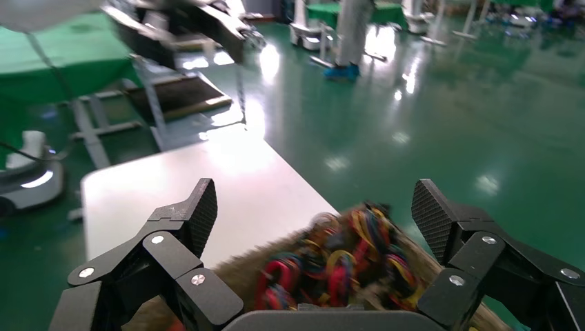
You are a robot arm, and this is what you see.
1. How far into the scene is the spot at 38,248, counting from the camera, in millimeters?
Roughly 1408 millimeters.
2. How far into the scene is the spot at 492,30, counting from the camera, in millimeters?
Roughly 4684 millimeters.
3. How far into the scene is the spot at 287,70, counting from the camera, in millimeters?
Roughly 3457 millimeters.
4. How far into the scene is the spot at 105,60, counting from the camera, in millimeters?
Roughly 1147 millimeters.
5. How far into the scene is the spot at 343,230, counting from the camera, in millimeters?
Roughly 359 millimeters.
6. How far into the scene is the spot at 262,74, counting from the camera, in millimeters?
Roughly 3359 millimeters.
